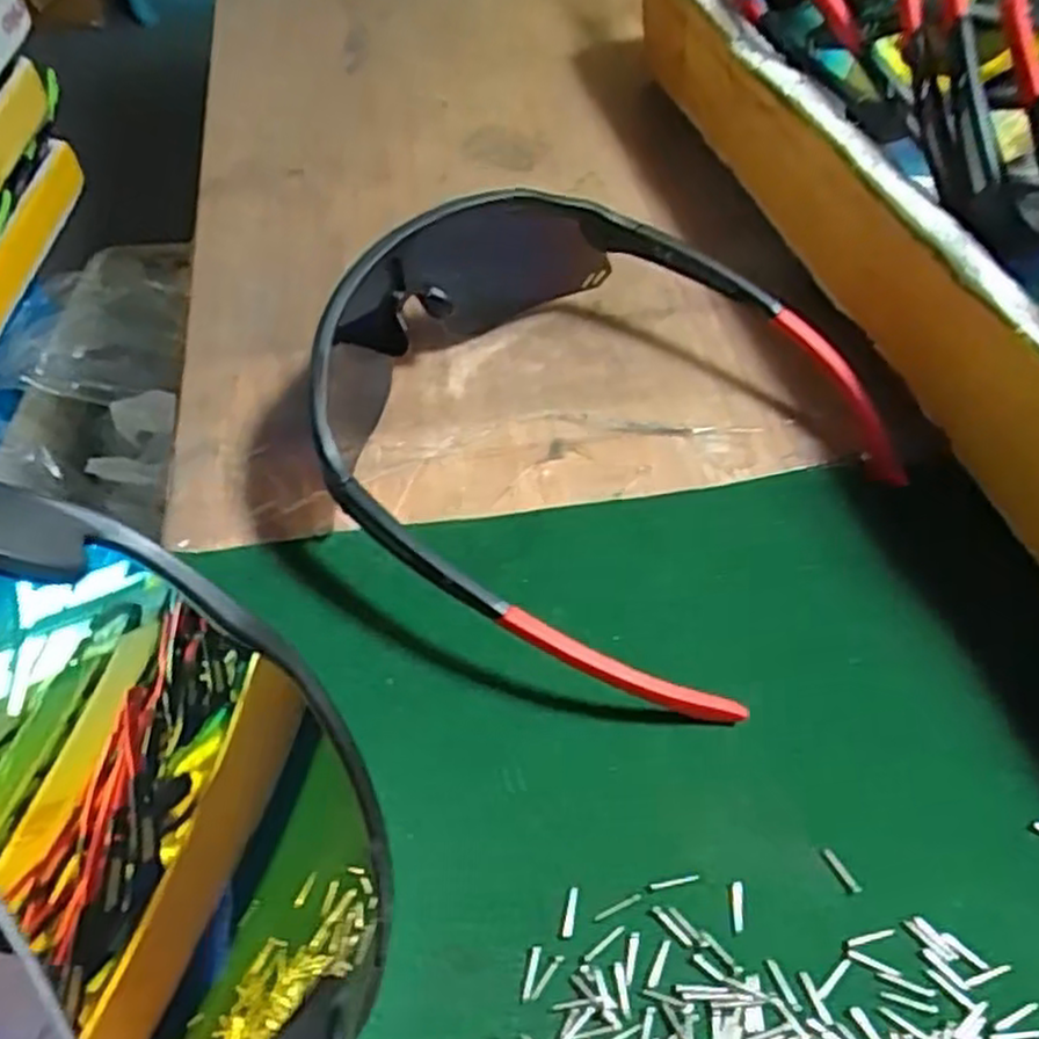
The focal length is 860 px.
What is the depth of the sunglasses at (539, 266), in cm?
28.1
